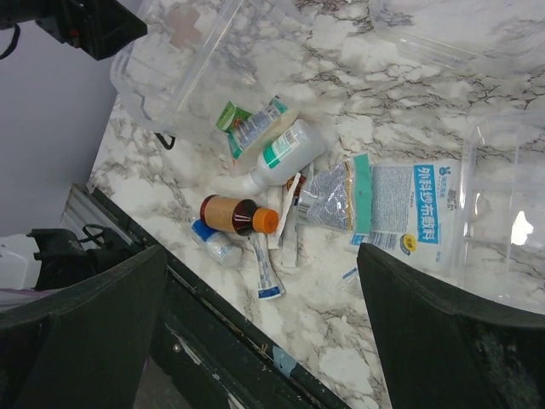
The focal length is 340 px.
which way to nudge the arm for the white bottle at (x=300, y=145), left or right Looks like right.
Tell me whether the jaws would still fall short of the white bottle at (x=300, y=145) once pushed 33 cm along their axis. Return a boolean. false
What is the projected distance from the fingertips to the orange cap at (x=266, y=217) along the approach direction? 15.2 cm in the pointing direction.
